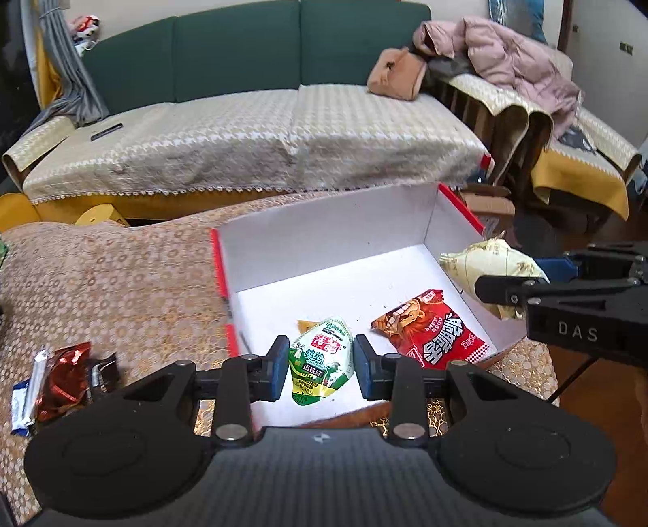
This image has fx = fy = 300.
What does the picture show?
A black gripper is held over an open white box with snack packets in it, on a cloth-covered table in front of a sofa.

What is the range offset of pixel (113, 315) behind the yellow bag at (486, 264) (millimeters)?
176

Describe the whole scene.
An open white box with red edges sits on a patterned tablecloth, with a green and white packet and a red packet inside and more wrappers to the left. Black gripper parts reach in from the bottom and the right, and the one on the right is by a cream-coloured packet. Behind the table is a green-backed sofa with pale covers, and a pink garment lies over the seating on the right.

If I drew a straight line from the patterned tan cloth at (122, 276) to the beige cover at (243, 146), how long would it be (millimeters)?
612

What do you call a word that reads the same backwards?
It is called a palindrome.

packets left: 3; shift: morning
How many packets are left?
There are 3 packets left.

